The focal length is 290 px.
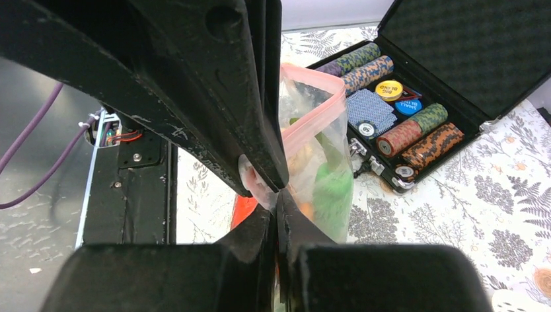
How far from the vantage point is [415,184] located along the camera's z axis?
43.4 centimetres

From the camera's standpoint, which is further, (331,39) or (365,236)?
(331,39)

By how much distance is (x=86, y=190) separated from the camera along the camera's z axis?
1.524ft

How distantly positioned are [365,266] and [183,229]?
0.44 metres

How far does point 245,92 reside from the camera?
0.255ft

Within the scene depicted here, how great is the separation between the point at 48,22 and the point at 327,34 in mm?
699

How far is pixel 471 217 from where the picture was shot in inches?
17.47

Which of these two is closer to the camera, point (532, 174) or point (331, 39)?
point (532, 174)

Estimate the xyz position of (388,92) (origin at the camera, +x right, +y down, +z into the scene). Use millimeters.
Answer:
(217, -123, 548)

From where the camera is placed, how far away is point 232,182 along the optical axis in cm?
11.6

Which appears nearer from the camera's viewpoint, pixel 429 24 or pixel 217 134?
pixel 217 134

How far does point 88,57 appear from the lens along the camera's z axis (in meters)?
0.06

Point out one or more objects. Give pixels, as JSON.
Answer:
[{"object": "pink zipper", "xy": [314, 110]}]

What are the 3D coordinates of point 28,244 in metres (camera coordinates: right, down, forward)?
(-0.364, 0.131, 0.419)

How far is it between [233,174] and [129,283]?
8.1 cm

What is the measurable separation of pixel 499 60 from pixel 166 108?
0.58 metres

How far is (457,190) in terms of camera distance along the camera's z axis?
1.536 feet

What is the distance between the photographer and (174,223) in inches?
17.29
